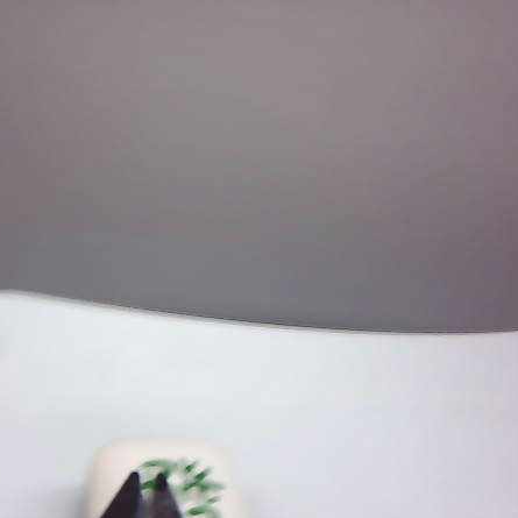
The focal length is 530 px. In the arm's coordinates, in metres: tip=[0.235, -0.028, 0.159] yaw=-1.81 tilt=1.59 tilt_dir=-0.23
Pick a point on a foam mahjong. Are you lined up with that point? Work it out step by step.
Foam mahjong: at (210, 495)
Where the gripper would land if it went straight down: below the image
Gap right in the image ≈ 0.045 m
Gap up in the image ≈ 0.129 m
Image right, in the arm's axes = (cos(yaw), sin(yaw)) = (cos(-1.81), sin(-1.81)) = (-0.237, -0.972)
Image up, in the arm's axes = (-sin(yaw), cos(yaw)) = (0.972, -0.237)
Move = gap right × image right + gap up × image up = 0.045 × (-0.237, -0.972) + 0.129 × (0.972, -0.237) = (0.115, -0.074) m
Goal = tip + move = (0.235, -0.028) + (0.115, -0.074) = (0.350, -0.102) m
Distance to move = √(0.115² + (-0.074)²) = 0.137 m
Lined up (within 0.02 m)? 0.137 ≥ 0.02, so no
